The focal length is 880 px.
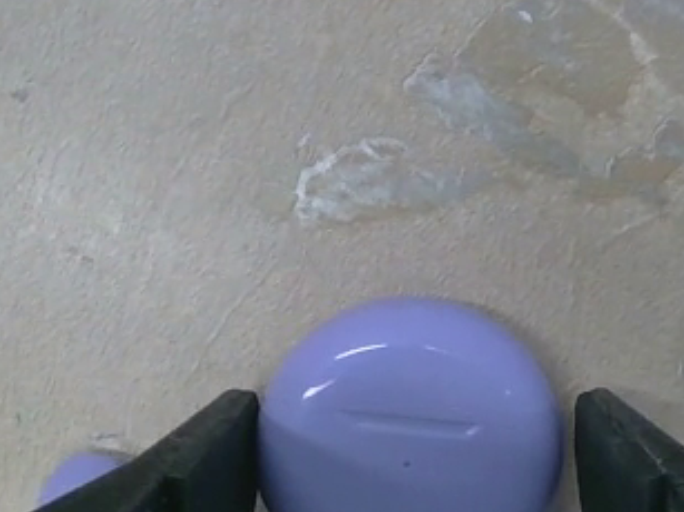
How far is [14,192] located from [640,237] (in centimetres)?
11.0

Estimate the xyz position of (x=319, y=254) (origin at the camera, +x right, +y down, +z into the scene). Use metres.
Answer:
(-0.004, 0.000, 0.154)

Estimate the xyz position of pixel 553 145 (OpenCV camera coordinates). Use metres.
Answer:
(0.037, -0.019, 0.150)

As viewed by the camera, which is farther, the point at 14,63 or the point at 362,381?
the point at 14,63

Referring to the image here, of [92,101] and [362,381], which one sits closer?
[362,381]

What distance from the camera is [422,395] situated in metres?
0.137

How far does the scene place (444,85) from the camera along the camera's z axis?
15.3 centimetres

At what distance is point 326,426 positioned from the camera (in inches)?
5.47

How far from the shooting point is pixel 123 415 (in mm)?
157

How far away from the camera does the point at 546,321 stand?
5.89 inches

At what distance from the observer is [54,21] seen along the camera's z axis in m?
0.161

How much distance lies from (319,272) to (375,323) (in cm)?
1.7

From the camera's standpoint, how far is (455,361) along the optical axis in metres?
0.138

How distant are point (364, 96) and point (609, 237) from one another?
49mm

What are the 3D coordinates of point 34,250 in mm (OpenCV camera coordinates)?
(-54, -1, 160)

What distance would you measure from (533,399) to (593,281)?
0.025m

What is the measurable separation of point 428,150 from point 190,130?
0.137ft

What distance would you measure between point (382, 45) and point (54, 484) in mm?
94

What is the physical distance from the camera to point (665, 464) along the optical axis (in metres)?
0.102

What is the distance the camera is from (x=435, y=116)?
0.153m
